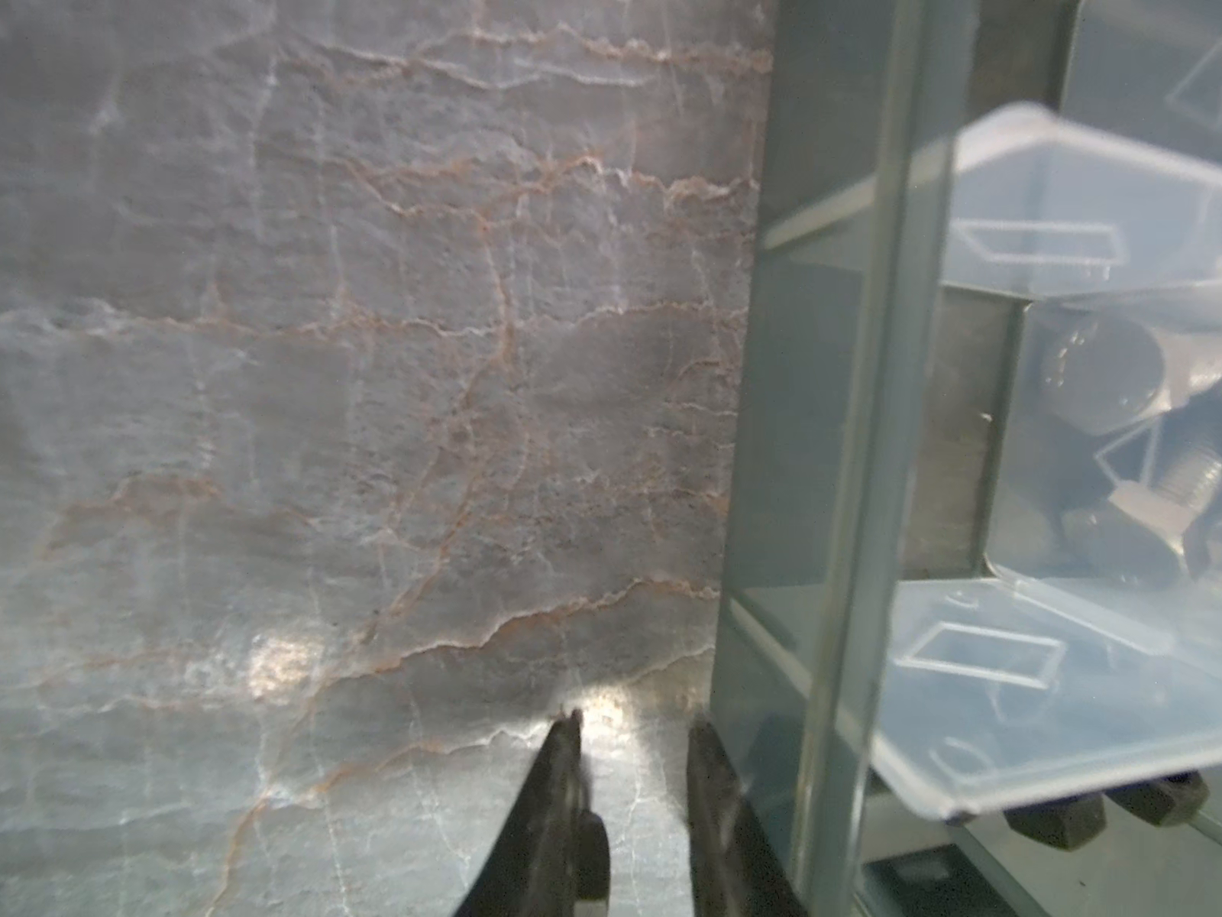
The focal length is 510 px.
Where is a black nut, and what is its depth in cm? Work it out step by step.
Location: (1063, 823)
Edge pixels: (1022, 834), (1104, 816)
Apparent size = sqrt((1104 - 1022)^2 + (834 - 816)^2) = 84 px
Actual size: about 1.9 cm
Depth = focal length * actual size / apparent size = 510 * 1.9 / 84 = 11.5 cm
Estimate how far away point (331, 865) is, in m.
0.100
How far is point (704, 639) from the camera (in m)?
0.113
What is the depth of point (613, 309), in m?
0.098
